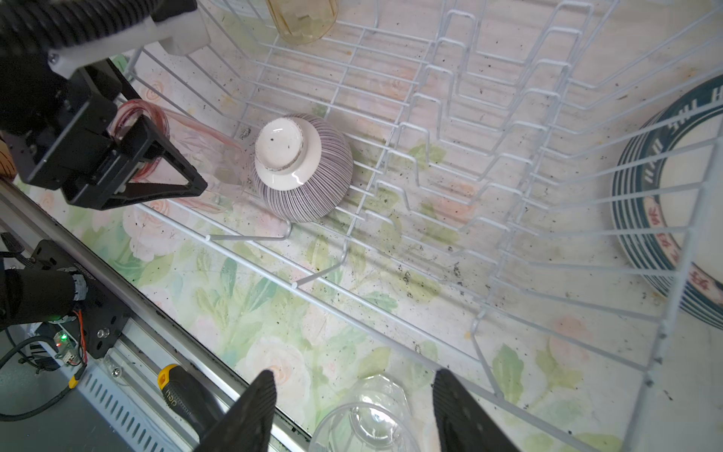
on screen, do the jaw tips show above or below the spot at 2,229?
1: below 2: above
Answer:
1
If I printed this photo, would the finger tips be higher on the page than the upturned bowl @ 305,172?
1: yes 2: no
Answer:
2
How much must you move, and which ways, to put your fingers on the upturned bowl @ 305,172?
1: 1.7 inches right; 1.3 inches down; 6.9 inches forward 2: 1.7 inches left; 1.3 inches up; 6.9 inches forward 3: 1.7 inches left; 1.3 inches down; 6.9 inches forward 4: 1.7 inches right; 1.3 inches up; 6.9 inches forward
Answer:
2
